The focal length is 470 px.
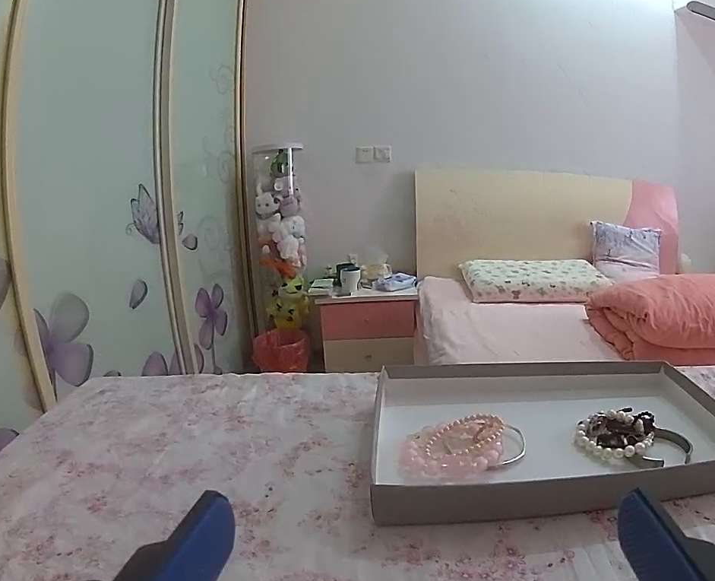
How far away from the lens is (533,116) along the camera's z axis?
7.255ft

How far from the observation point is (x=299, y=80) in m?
2.257

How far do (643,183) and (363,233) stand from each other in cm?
155.3

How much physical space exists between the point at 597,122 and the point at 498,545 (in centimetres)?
251.7

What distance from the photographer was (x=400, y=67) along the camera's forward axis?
7.258 feet

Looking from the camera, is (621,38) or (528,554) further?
(621,38)

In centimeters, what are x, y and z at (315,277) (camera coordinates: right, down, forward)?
(-21.7, -7.1, 242.2)

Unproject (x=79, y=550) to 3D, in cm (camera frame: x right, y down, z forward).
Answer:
(-21.2, 17.3, 25.7)

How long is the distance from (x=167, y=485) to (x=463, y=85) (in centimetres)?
233.2

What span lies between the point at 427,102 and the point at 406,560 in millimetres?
2312

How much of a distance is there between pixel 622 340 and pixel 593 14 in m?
1.935

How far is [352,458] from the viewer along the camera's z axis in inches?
14.55

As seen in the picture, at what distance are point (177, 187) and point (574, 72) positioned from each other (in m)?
2.023

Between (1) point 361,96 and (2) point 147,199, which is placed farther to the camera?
(1) point 361,96

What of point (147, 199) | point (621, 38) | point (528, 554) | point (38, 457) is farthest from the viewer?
point (621, 38)

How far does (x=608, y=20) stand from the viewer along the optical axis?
6.724 ft

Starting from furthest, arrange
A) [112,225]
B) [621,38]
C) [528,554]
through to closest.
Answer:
[621,38], [112,225], [528,554]

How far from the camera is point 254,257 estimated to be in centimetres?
245.6

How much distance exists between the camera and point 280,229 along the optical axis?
2202 millimetres

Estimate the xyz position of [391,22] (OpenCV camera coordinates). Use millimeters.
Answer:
(123, -1417, 2164)

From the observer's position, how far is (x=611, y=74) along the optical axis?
6.943 ft

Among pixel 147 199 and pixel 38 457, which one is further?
pixel 147 199

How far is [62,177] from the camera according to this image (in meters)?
0.985
